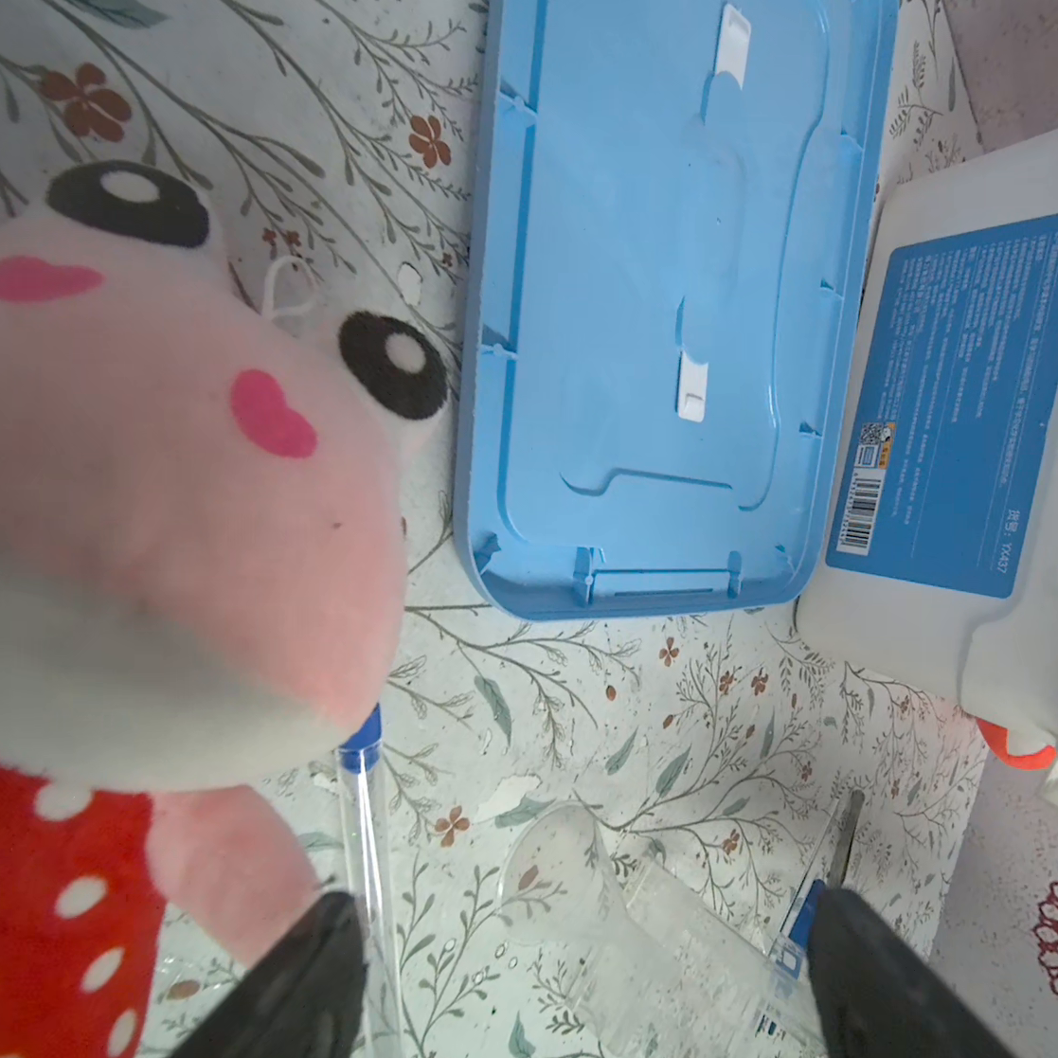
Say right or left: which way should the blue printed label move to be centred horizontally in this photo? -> left
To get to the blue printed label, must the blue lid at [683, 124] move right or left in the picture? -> right
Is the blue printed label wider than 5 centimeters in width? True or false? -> true
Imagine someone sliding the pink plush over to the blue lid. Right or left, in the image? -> right
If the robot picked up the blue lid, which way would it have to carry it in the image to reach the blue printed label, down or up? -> down
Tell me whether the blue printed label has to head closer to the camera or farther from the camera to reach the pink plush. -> closer
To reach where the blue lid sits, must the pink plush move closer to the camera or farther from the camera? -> farther
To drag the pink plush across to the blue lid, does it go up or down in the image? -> up
